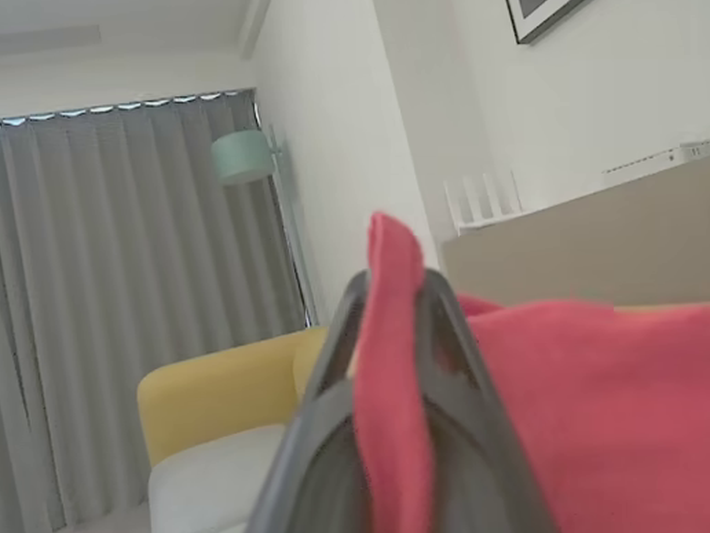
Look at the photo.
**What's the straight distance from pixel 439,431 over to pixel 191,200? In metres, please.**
About 3.863 m.

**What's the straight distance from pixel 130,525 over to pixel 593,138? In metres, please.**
About 2.712 m.

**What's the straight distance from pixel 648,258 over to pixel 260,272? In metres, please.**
About 2.891 m.

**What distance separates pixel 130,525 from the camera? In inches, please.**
About 125.6 in.

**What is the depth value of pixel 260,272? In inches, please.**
About 151.9 in.

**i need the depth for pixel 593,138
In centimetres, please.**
About 162.0 cm.

